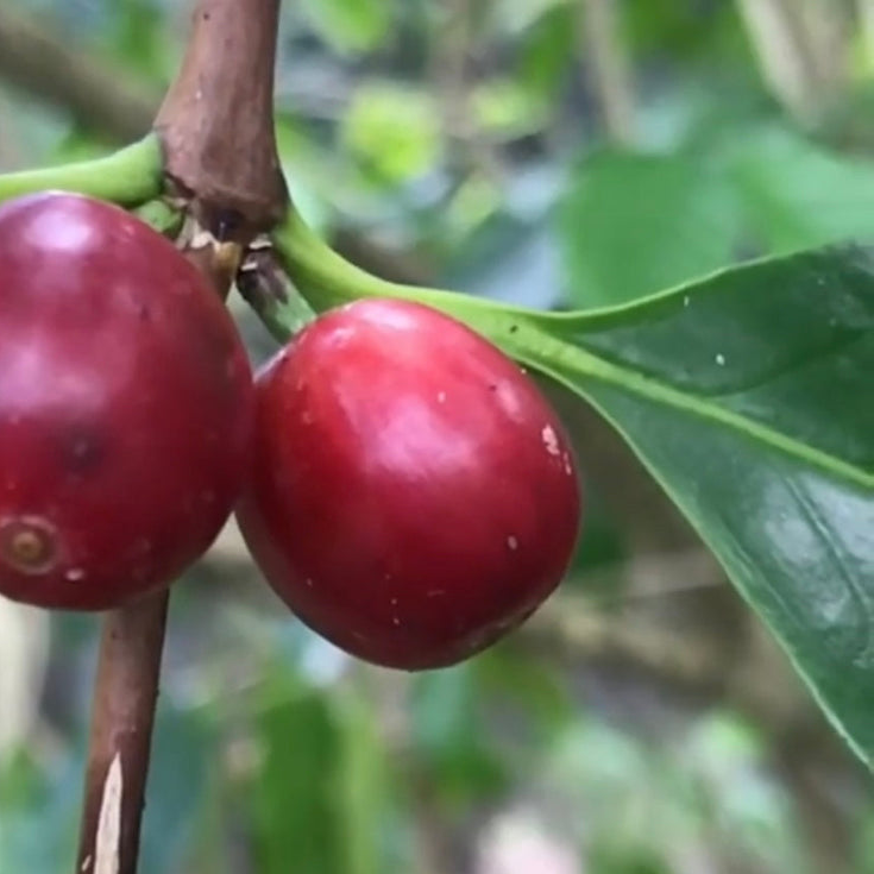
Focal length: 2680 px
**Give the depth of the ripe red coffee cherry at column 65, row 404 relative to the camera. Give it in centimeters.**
Approx. 10 cm.

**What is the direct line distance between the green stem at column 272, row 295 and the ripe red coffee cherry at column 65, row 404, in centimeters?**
Approx. 2 cm.

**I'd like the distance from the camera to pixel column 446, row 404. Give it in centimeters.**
Approx. 10 cm.

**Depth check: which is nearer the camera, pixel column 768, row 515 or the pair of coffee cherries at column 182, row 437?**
The pair of coffee cherries at column 182, row 437.

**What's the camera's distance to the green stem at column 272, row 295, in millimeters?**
Approx. 113 mm.

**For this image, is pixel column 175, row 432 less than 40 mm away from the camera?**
No.

